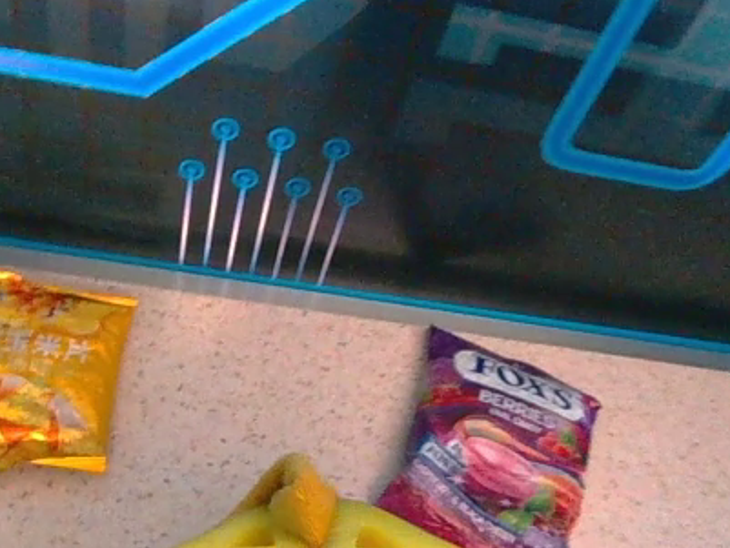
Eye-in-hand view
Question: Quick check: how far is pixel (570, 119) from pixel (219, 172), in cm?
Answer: 23.0 cm

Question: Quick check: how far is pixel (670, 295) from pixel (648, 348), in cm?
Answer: 5.0 cm

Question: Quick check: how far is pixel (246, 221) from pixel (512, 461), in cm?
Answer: 24.6 cm

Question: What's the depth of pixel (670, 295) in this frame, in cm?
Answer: 59.8 cm

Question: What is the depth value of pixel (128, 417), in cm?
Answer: 44.1 cm

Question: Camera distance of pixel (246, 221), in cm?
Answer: 51.2 cm

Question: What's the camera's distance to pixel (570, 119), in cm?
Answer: 45.8 cm

